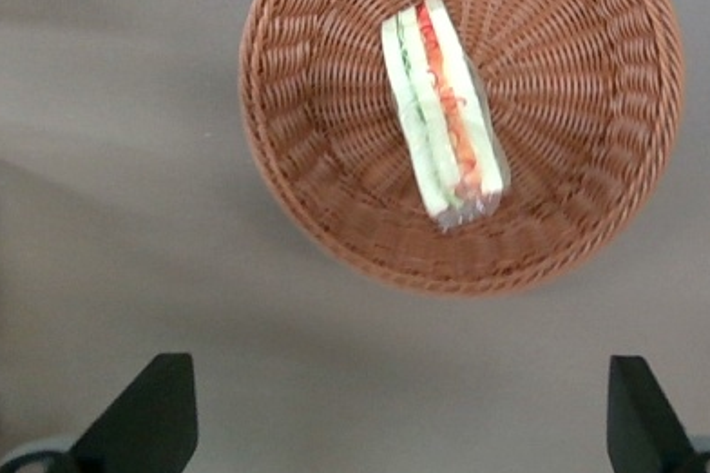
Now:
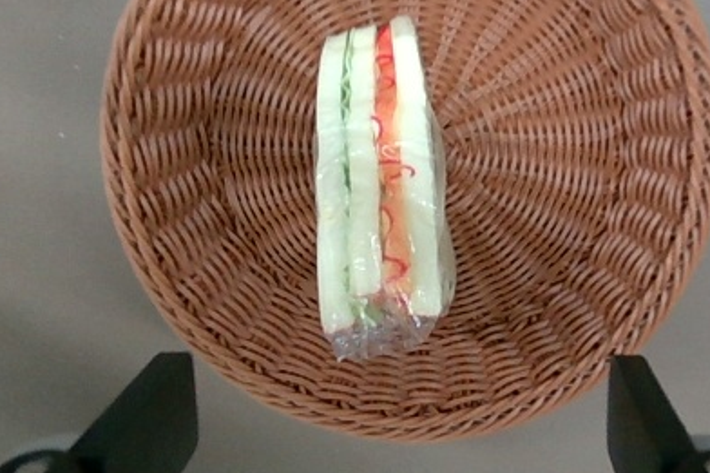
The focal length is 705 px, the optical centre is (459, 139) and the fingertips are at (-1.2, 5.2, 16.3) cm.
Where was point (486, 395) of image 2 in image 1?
[549, 251]
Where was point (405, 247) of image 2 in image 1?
[471, 151]
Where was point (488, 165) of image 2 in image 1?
[516, 88]
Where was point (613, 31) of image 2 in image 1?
out of view
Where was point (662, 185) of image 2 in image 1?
[643, 75]
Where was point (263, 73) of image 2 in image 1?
[341, 58]
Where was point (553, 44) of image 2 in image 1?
out of view
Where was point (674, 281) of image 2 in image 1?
[665, 142]
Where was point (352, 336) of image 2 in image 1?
[449, 214]
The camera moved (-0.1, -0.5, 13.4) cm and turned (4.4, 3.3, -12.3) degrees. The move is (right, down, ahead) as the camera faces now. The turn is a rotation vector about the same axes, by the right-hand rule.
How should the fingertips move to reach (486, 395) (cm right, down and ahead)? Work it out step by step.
In image 1: (549, 251)
Lens distortion: small
With the camera's turn undone = (549, 251) rotated by (-4.4, -3.3, 12.3) degrees = (477, 319)
Shift in y = 319 - 395 = -76 px
Pixels from centre = 319 - 139 = 180 px
Depth = (focal length * move down - pixels from centre * move ahead) / shift = (705 * (-0.5) - 180 * 13.4) / (-76) = (-352.5 - 2412) / (-76) = -2764.5 / (-76) = 36.4 cm
Right of the camera = (x - centre x) * depth / focal length = (486 - 459) * 36.4 / 705 = 1.4 cm
Down from the camera = (y - centre y) * depth / focal length = (395 - 139) * 36.4 / 705 = 13.2 cm
Offset = (right, down, depth) - fingertips = (1.4, 13.2, 36.4) - (-1.2, 5.2, 16.3) = (2.6, 8.0, 20.1) cm
Between the fingers? no
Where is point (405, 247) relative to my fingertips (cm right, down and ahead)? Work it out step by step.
In image 1: (471, 151)
Lens distortion: small
With the camera's turn undone = (471, 151) rotated by (-4.4, -3.3, 12.3) degrees = (422, 203)
Shift in y = 203 - 247 = -44 px
Pixels from centre = 203 - 139 = 64 px
Depth = (focal length * move down - pixels from centre * move ahead) / shift = (705 * (-0.5) - 64 * 13.4) / (-44) = (-352.5 - 857.6) / (-44) = -1210.1 / (-44) = 27.5 cm
Right of the camera = (x - centre x) * depth / focal length = (405 - 459) * 27.5 / 705 = -2.1 cm
Down from the camera = (y - centre y) * depth / focal length = (247 - 139) * 27.5 / 705 = 4.2 cm
Offset = (right, down, depth) - fingertips = (-2.1, 4.2, 27.5) - (-1.2, 5.2, 16.3) = (-0.9, -1.0, 11.2) cm
Between the fingers? no
